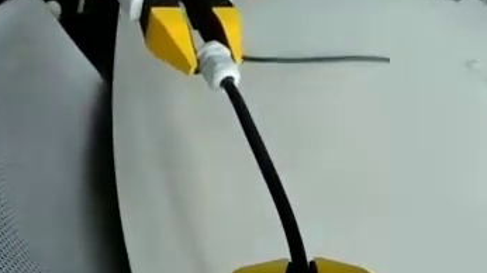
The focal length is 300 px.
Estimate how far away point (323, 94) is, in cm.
36.5
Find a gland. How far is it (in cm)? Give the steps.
Pixel: (216, 66)
Edges: (198, 69), (234, 60)
Size in pixels = √((234 − 198)² + (69 − 60)²) = 37 px
Actual size ≈ 2.1 cm
Distance = focal length × actual size / size in pixels = 300 × 2.1 / 37 = 17.0 cm
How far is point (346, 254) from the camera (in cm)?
21.8
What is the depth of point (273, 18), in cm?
51.2
